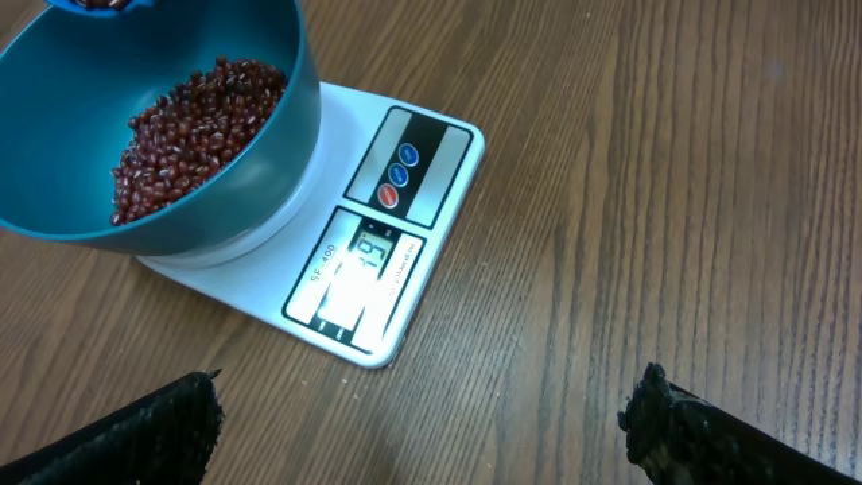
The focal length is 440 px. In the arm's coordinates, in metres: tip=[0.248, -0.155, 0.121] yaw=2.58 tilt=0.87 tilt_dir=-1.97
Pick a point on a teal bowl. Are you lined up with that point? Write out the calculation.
Teal bowl: at (88, 68)
Going straight down, the gripper lands at: (478, 416)
Gap right in the image ~ -0.211 m
Gap up in the image ~ 0.180 m
Image right, in the arm's axes = (cos(yaw), sin(yaw)) = (cos(2.58), sin(2.58)) = (-0.846, 0.533)
Image up, in the arm's axes = (-sin(yaw), cos(yaw)) = (-0.533, -0.846)
Move = gap right * image right + gap up * image up = -0.211 * (-0.846, 0.533) + 0.180 * (-0.533, -0.846) = (0.083, -0.265) m
Target = tip + move = (0.248, -0.155) + (0.083, -0.265) = (0.331, -0.420) m
Distance to move = sqrt(0.083**2 + (-0.265)**2) = 0.278 m
Lined up (within 0.02 m)? 0.278 >= 0.02, so no
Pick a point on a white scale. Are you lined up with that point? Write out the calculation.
White scale: at (325, 271)
Going straight down, the gripper lands at: (478, 416)
Gap right in the image ~ -0.079 m
Gap up in the image ~ 0.072 m
Image right, in the arm's axes = (cos(yaw), sin(yaw)) = (cos(2.58), sin(2.58)) = (-0.846, 0.533)
Image up, in the arm's axes = (-sin(yaw), cos(yaw)) = (-0.533, -0.846)
Move = gap right * image right + gap up * image up = -0.079 * (-0.846, 0.533) + 0.072 * (-0.533, -0.846) = (0.028, -0.103) m
Target = tip + move = (0.248, -0.155) + (0.028, -0.103) = (0.276, -0.258) m
Distance to move = sqrt(0.028**2 + (-0.103)**2) = 0.107 m
Lined up (within 0.02 m)? 0.107 >= 0.02, so no
